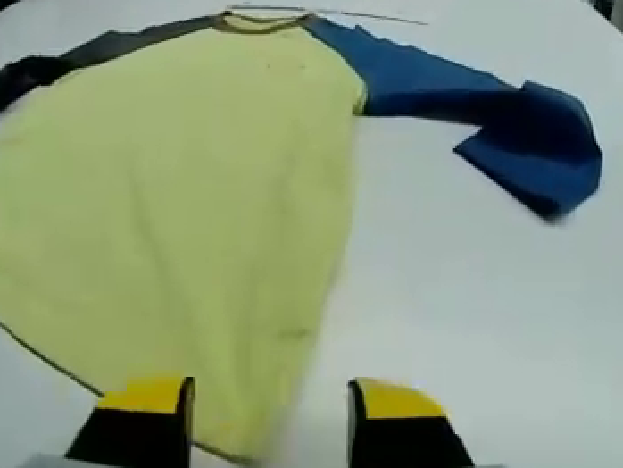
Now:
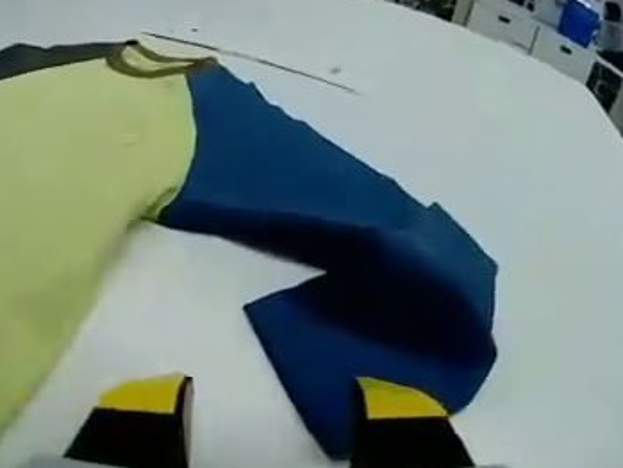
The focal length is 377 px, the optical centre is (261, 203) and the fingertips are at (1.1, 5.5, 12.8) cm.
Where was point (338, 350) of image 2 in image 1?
[515, 162]
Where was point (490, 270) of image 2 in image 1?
[580, 104]
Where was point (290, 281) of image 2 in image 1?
[467, 133]
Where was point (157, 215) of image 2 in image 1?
[362, 110]
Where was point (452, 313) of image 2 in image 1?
[571, 128]
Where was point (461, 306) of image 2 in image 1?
[574, 122]
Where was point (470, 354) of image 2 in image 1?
[586, 154]
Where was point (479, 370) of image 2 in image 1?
[595, 165]
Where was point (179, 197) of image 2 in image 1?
[369, 96]
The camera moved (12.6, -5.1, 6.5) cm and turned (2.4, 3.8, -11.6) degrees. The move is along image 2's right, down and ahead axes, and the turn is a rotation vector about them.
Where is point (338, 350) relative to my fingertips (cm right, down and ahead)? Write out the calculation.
Same point in image 1: (515, 162)
Lens distortion: too large to triangulate
Estimated depth ≈ 15.9 cm
Right of the camera ≈ 3.5 cm
Down from the camera ≈ 6.6 cm
Offset = (right, down, depth) - fingertips = (3.5, 6.6, 15.9) - (1.1, 5.5, 12.8) = (2.4, 1.1, 3.1) cm
If I closed now, would that point be between the fingertips? no
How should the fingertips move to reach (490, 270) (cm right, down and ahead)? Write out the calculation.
Same point in image 1: (580, 104)
Lens distortion: too large to triangulate
Estimated depth ≈ 15.6 cm
Right of the camera ≈ 11.1 cm
Down from the camera ≈ 3.2 cm
Offset = (right, down, depth) - fingertips = (11.1, 3.2, 15.6) - (1.1, 5.5, 12.8) = (10.0, -2.3, 2.8) cm
If I closed now, would that point be between the fingertips? no
